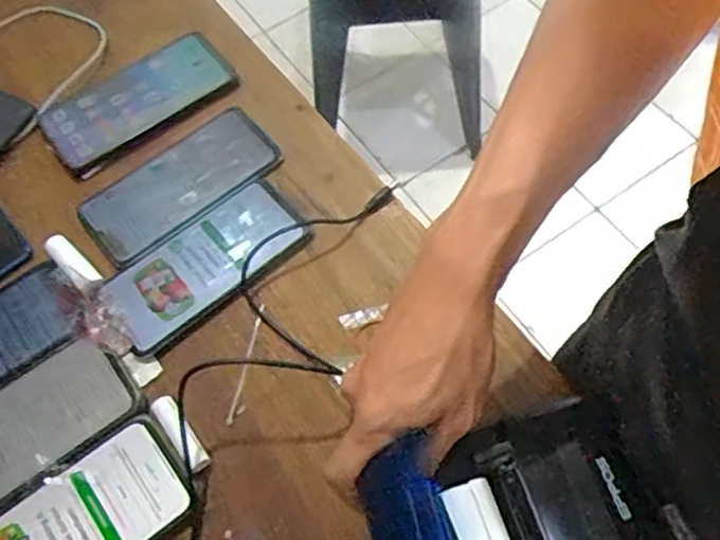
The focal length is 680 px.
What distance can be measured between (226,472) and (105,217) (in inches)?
9.19

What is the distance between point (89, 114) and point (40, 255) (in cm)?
13.8

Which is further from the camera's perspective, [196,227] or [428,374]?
[196,227]

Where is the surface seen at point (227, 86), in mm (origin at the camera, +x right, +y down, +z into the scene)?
(-120, -166, 615)

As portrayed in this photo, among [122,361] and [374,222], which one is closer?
[122,361]

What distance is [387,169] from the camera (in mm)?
1526

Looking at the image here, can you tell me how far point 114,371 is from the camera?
0.489m

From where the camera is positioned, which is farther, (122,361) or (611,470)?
(122,361)

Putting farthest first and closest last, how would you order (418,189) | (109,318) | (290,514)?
(418,189) → (109,318) → (290,514)

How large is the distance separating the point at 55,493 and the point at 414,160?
3.930 ft

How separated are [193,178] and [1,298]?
0.177 m

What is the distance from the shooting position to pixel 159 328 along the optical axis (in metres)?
0.508

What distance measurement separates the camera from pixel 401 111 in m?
1.542

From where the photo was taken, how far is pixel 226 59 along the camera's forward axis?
62.2cm

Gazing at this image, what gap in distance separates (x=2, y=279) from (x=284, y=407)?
261 millimetres

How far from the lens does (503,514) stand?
38.1 cm

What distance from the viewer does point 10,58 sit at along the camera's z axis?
0.693m

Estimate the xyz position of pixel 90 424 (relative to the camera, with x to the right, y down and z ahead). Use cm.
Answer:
(-19.1, 10.9, 48.1)

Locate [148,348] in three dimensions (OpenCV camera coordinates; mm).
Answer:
(-157, 59, 504)

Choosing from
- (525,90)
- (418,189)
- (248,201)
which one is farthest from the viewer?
(418,189)

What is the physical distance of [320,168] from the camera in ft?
1.892

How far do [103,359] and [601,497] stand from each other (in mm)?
343

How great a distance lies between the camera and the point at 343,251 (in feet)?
1.783
